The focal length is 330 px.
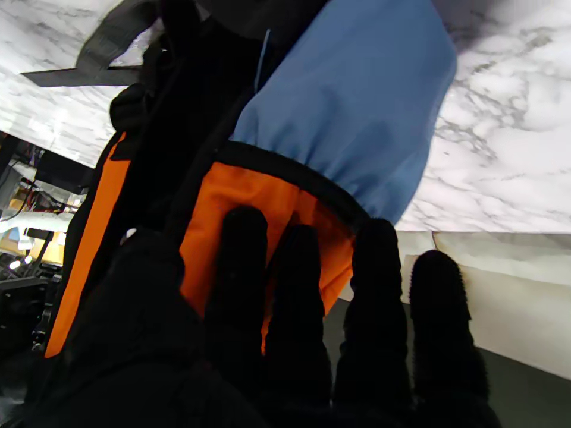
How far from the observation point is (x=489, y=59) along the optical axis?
18.4cm

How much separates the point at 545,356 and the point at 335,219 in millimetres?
565

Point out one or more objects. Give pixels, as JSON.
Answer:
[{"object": "blue side pocket", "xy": [347, 106]}]

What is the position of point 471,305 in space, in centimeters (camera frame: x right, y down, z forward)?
(35.2, 17.3, 59.8)

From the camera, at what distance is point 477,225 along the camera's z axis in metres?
0.412

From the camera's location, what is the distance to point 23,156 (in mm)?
1145

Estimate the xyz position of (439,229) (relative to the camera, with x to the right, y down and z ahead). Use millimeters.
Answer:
(227, 23, 473)

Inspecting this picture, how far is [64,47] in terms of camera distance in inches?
12.79

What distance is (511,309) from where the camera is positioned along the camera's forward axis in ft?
1.800

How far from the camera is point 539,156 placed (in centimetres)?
24.6

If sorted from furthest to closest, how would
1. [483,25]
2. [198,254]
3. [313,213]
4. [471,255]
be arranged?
[471,255] > [483,25] > [313,213] > [198,254]

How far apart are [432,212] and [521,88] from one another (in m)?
0.246

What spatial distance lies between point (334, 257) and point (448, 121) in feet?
0.558

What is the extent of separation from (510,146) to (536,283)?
1.385 ft

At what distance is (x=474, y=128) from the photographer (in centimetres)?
24.3

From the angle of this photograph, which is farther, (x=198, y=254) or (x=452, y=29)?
(x=452, y=29)

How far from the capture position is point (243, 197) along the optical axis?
0.131m

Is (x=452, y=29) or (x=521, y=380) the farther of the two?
(x=521, y=380)
